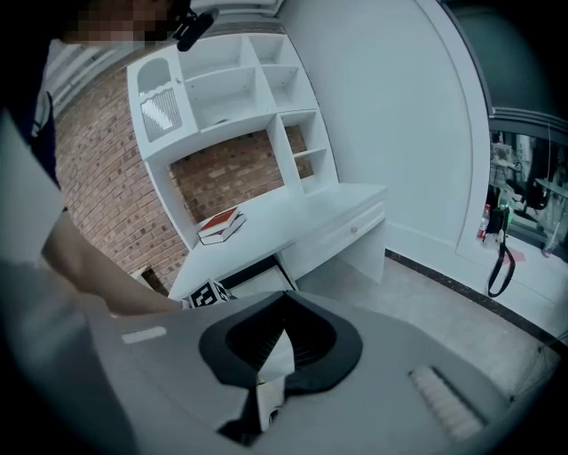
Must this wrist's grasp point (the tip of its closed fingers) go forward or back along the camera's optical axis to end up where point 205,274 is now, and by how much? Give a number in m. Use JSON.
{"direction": "forward", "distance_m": 0.275}

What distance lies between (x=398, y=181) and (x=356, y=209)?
20.94 inches

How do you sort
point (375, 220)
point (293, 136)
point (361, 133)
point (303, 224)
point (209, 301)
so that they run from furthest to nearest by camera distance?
point (293, 136)
point (361, 133)
point (375, 220)
point (303, 224)
point (209, 301)

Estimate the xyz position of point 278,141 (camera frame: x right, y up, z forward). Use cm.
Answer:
(-5.3, 49.9, 72.7)

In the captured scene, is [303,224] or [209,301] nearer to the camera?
[209,301]

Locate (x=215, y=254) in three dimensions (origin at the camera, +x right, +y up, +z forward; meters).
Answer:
(-0.284, -0.116, 0.489)

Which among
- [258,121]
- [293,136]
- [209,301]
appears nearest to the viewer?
[209,301]

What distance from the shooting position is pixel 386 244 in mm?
1023

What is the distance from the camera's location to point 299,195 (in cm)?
81.5

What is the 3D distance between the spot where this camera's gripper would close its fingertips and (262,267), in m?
0.48

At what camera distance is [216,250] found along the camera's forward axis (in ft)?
1.71

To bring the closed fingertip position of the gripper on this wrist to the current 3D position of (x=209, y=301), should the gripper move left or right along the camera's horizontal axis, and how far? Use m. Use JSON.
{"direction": "left", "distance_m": 0.140}

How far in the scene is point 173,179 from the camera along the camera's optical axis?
70.8cm

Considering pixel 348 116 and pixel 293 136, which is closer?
pixel 348 116

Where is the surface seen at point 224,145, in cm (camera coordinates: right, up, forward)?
(-42.6, 54.1, 78.2)

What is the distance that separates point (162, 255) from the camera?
78.4 cm

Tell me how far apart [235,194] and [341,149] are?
0.89 meters

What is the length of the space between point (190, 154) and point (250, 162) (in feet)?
1.36

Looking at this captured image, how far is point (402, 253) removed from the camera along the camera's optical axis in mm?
897

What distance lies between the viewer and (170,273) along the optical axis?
83.5cm

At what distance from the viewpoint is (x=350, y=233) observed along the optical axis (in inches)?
20.48

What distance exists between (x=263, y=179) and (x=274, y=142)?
0.912 feet

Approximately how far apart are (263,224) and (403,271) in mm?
1193

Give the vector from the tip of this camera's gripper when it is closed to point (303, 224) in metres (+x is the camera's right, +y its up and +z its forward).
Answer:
(0.069, 0.056, 0.380)

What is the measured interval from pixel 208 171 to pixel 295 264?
819 millimetres

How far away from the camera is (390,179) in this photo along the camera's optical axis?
0.74 metres
